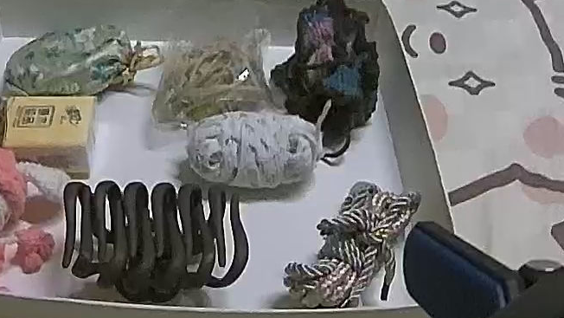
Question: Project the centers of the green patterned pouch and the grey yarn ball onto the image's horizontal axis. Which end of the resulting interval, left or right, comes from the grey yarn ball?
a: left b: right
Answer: b

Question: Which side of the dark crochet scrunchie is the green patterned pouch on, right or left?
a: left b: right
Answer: a

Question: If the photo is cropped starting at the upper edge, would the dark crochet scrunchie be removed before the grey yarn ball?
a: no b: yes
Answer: b

